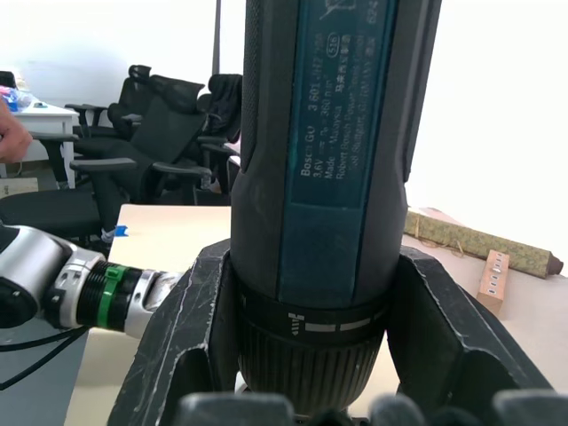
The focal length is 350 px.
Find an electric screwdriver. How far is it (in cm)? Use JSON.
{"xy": [335, 73], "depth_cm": 5.7}
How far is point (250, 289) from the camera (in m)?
0.072
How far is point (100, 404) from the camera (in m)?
0.285
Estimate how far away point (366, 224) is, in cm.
6.4
